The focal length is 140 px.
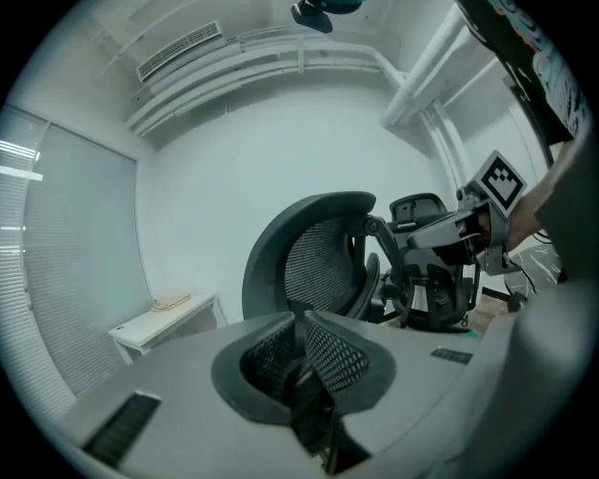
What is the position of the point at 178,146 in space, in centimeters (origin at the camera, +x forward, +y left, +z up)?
(121.6, 143.2, 111.5)

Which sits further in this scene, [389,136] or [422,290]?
[389,136]

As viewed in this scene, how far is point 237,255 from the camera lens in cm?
121.8

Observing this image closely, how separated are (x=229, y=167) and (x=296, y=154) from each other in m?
0.654

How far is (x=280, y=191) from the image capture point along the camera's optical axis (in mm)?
1207

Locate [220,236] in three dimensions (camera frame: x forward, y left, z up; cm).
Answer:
(121.8, 72.5, 2.7)

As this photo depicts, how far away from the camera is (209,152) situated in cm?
121.2

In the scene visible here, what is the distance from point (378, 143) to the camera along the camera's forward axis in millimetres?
1196

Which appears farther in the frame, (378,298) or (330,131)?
(330,131)

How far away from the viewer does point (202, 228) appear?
1.218 meters

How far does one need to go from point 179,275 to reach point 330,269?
5.564ft

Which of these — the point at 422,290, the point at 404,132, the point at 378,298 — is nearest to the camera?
the point at 378,298

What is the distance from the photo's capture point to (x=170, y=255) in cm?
122.2

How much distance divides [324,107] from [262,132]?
2.366 feet

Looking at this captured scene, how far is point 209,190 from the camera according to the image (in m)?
1.215

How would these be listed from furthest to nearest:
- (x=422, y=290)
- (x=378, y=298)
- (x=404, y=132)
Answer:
(x=404, y=132)
(x=422, y=290)
(x=378, y=298)

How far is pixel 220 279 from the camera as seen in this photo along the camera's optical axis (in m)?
1.222

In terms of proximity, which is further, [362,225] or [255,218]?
[255,218]

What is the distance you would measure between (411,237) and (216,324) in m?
1.616

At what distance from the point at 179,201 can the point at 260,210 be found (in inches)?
36.60

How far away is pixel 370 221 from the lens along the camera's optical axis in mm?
181

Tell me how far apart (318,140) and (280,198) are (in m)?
0.680

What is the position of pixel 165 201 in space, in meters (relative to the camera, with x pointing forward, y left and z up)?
(1.219, 1.492, 0.427)
